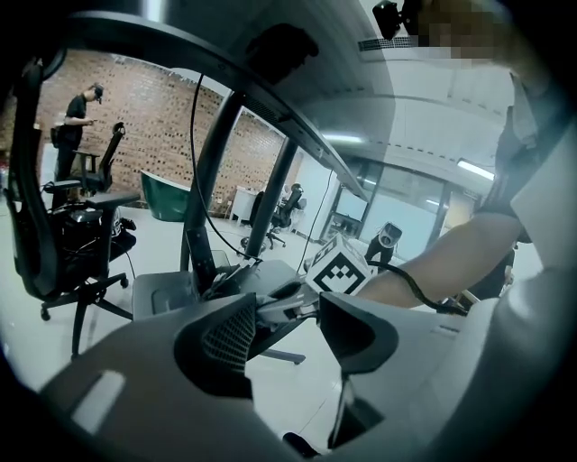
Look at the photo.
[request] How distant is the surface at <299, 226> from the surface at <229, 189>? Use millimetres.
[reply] About 2158 millimetres.
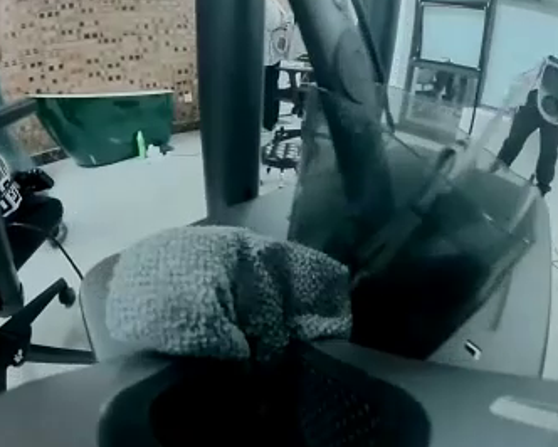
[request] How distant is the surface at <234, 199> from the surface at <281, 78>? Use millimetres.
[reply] About 2363 millimetres.
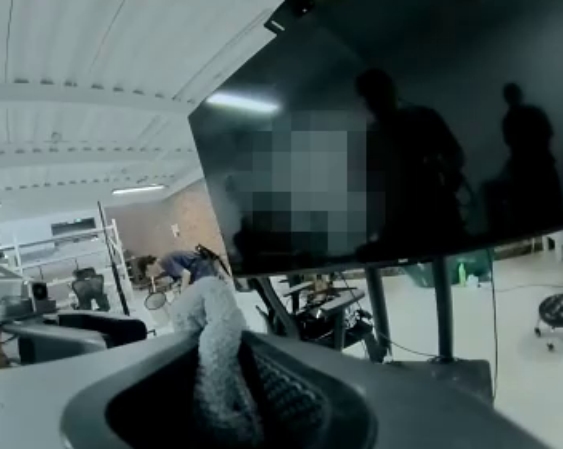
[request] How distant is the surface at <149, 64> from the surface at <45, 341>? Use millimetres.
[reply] About 2563 millimetres.
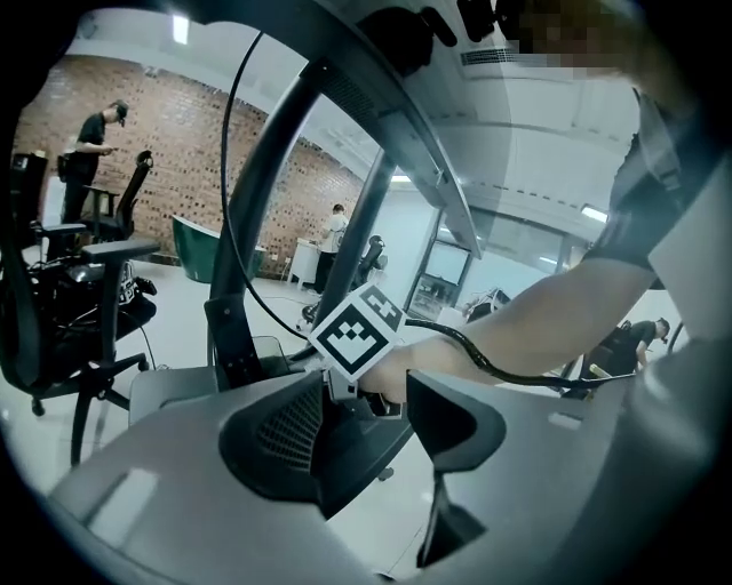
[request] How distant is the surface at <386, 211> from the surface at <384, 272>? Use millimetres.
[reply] About 1474 millimetres.
